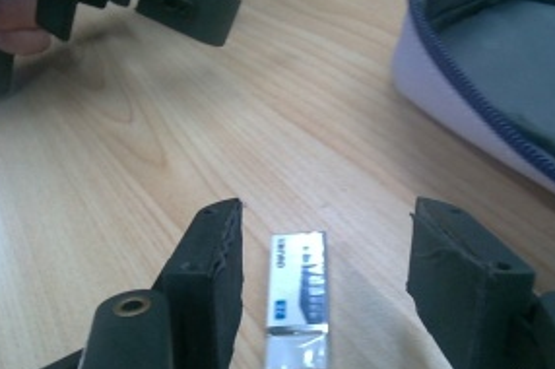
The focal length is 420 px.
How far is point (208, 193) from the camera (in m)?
0.167
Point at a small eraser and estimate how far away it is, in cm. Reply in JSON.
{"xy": [297, 350], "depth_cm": 11.3}
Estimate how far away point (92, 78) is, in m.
0.234
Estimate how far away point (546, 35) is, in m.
0.178
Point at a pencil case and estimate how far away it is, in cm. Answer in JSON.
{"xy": [540, 65], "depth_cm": 16.7}
